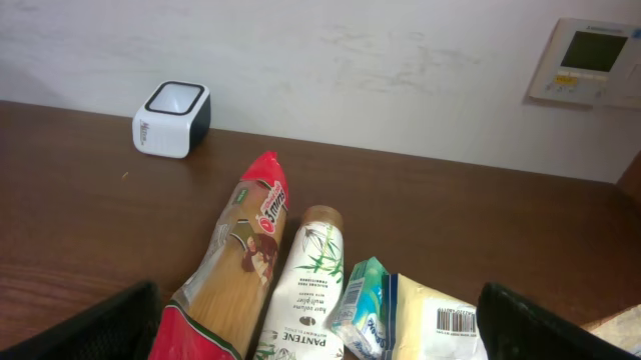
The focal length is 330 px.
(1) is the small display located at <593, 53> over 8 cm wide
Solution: No.
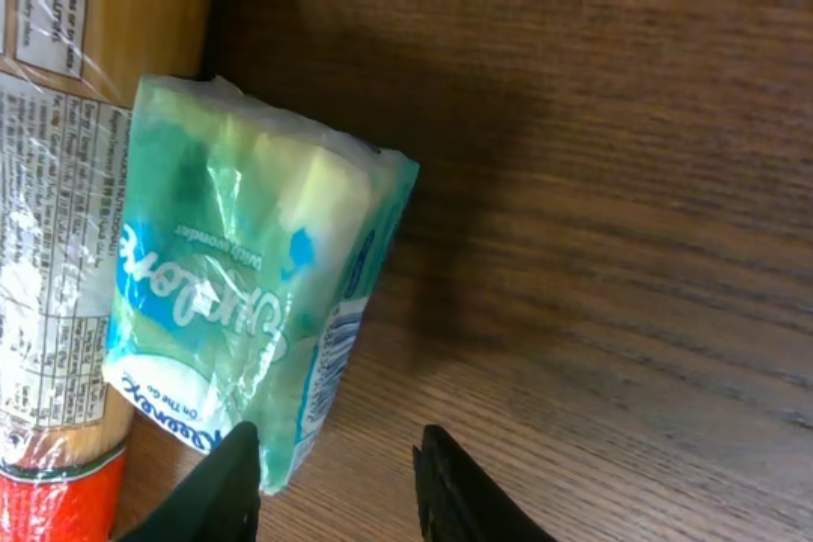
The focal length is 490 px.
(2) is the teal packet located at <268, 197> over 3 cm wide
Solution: Yes.
